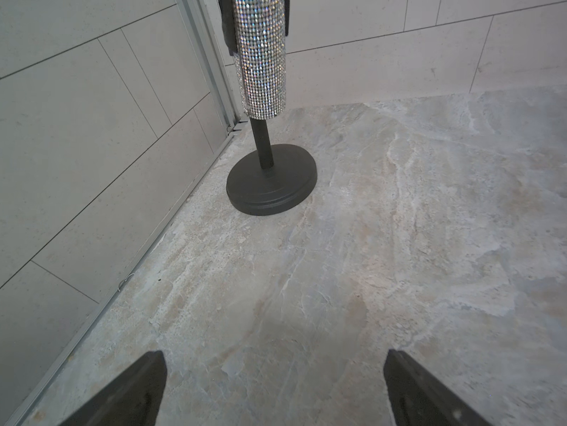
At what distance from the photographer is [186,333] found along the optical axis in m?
0.184

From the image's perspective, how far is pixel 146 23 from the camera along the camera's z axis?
32.1cm

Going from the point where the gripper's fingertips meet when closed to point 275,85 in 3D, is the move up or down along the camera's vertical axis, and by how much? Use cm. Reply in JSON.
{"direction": "up", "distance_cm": 14.3}

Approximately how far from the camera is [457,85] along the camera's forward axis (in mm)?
355

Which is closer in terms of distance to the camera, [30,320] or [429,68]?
[30,320]

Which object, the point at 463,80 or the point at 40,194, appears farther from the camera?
the point at 463,80

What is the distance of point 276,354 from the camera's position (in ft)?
0.529

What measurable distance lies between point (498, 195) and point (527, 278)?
0.077 m

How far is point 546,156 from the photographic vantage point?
0.230 meters

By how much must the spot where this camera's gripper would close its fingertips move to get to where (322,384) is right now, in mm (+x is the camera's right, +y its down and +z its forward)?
(27, 45, 51)

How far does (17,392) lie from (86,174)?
0.213 m

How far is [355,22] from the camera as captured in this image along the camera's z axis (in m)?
0.339

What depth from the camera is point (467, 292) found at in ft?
0.538

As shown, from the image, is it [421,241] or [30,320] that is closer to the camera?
[421,241]

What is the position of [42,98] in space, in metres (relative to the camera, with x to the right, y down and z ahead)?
(-0.235, -0.105, 0.228)

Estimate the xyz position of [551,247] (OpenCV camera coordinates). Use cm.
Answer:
(18.9, 2.3, 17.3)

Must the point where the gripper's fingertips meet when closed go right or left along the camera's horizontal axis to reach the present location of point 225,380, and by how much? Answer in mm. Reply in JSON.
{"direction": "left", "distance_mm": 37}

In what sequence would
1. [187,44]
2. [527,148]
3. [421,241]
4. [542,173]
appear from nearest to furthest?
[421,241]
[542,173]
[527,148]
[187,44]

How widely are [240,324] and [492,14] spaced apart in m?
0.434

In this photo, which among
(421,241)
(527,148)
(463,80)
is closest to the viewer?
(421,241)

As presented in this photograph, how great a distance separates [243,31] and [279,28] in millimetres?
24

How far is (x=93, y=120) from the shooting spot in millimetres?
268

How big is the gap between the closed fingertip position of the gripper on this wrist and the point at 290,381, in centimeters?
7.3

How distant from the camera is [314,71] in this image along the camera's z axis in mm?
389

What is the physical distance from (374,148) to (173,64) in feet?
1.029

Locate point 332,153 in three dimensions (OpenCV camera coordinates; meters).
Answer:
(0.061, -0.069, 0.307)

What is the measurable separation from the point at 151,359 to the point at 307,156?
251mm
